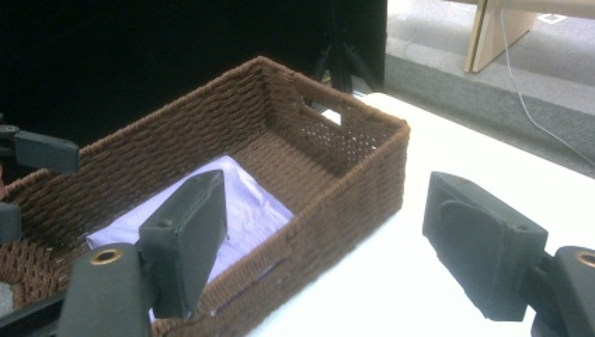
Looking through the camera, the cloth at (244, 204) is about 36.7cm away.
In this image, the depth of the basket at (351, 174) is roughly 25.4cm.
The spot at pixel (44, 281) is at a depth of 34.4cm.
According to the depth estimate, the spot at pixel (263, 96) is 46.5cm from the camera.
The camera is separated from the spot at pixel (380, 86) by 146.7cm.
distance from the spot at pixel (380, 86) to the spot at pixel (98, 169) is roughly 133.3cm
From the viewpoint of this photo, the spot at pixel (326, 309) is 29.7cm away.
